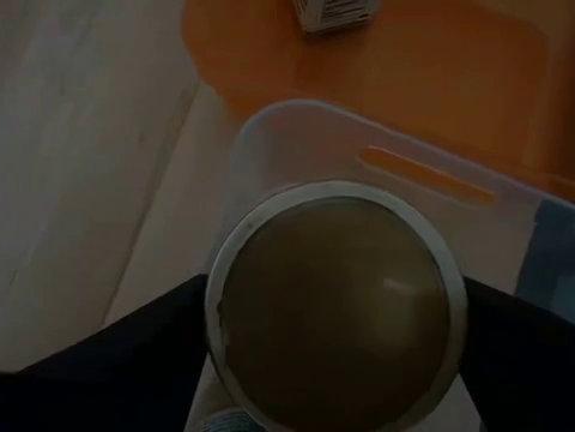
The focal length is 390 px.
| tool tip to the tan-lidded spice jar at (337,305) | 1 in. |
